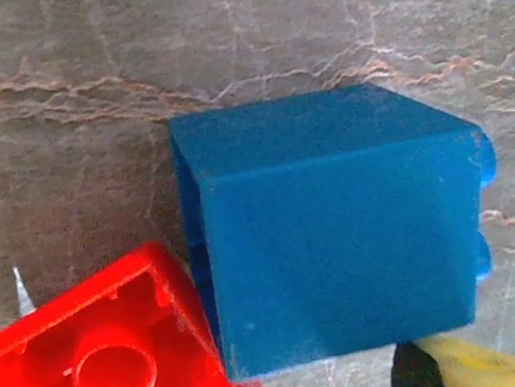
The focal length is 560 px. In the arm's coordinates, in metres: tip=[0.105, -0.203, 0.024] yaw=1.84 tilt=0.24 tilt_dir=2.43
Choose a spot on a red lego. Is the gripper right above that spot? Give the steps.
Red lego: pixel (111, 375)
Going straight down, the gripper lands at: (191, 363)
Offset right in the picture ≈ -0.014 m
Offset up in the picture ≈ 0.003 m
Picture right, in the arm's axes = (cos(yaw), sin(yaw)) = (cos(1.84), sin(1.84)) = (-0.266, 0.964)
Picture up, in the arm's axes = (-sin(yaw), cos(yaw)) = (-0.964, -0.266)
Move = offset right · picture right + offset up · picture up = -0.014 · (-0.266, 0.964) + 0.003 · (-0.964, -0.266) = (0.001, -0.014) m
Target = tip + move = (0.105, -0.203) + (0.001, -0.014) = (0.106, -0.217) m
Length of the move = √(0.001² + (-0.014)²) = 0.014 m
Lined up (within 0.02 m)? 0.014 < 0.02, so yes
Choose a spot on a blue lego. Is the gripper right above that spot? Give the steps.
Blue lego: pixel (329, 203)
Going straight down, the gripper lands at: (191, 363)
Offset right in the picture ≈ 0.016 m
Offset up in the picture ≈ 0.034 m
Picture right, in the arm's axes = (cos(yaw), sin(yaw)) = (cos(1.84), sin(1.84)) = (-0.266, 0.964)
Picture up, in the arm's axes = (-sin(yaw), cos(yaw)) = (-0.964, -0.266)
Move = offset right · picture right + offset up · picture up = 0.016 · (-0.266, 0.964) + 0.034 · (-0.964, -0.266) = (-0.037, 0.006) m
Target = tip + move = (0.105, -0.203) + (-0.037, 0.006) = (0.068, -0.197) m
Length of the move = √((-0.037)² + 0.006²) = 0.037 m
Lined up (within 0.02 m)? 0.037 ≥ 0.02, so no
